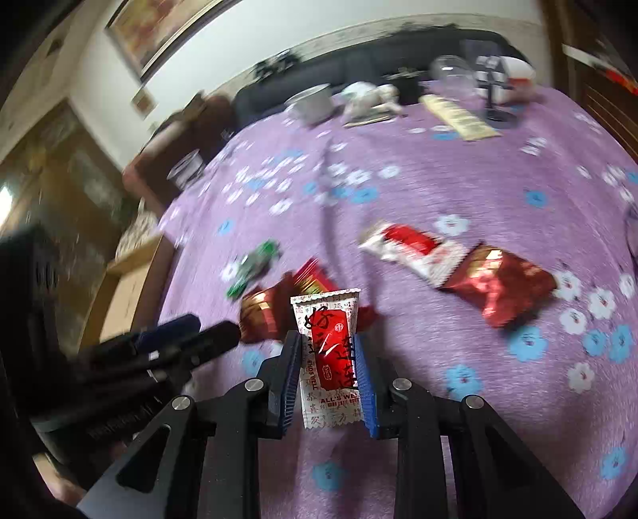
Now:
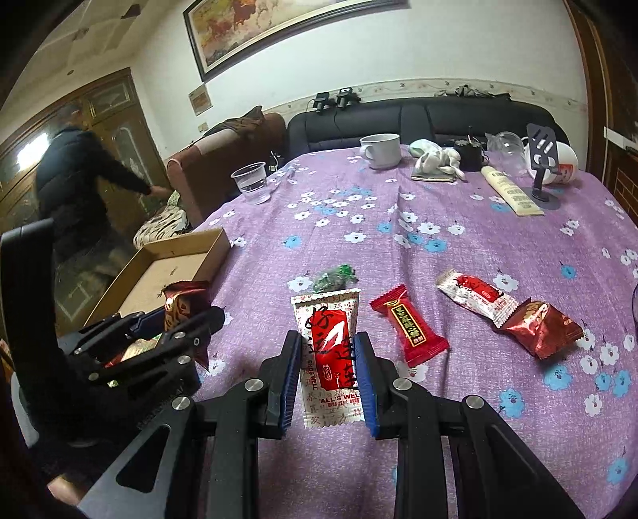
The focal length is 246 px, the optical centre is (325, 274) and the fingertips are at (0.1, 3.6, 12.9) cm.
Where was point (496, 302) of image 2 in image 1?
[435, 253]
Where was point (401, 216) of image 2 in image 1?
[326, 171]
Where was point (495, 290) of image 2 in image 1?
[431, 239]
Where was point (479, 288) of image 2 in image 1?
[410, 239]
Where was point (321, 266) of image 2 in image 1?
[249, 247]
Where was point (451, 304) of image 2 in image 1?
[380, 264]
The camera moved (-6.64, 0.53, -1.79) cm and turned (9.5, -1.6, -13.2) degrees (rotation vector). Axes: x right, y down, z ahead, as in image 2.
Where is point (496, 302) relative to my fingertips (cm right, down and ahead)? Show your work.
In image 1: (435, 253)
Lens distortion: too large to triangulate
Estimated depth: about 16.5 cm
Right of the camera: about 14.0 cm
Down from the camera: about 2.2 cm
Offset = (right, down, depth) - fingertips = (14.0, 2.2, 16.5) - (0.1, 3.6, 12.9) = (13.9, -1.4, 3.6) cm
If I closed now, would that point be between the fingertips? no
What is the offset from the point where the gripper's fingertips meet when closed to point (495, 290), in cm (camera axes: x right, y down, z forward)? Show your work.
In image 1: (431, 239)
Lens distortion: too large to triangulate
Estimated depth: about 17.3 cm
Right of the camera: about 14.4 cm
Down from the camera: about 1.3 cm
Offset = (right, down, depth) - fingertips = (14.4, 1.3, 17.3) - (0.1, 3.6, 12.9) = (14.3, -2.3, 4.4) cm
If I closed now, would that point be between the fingertips? no
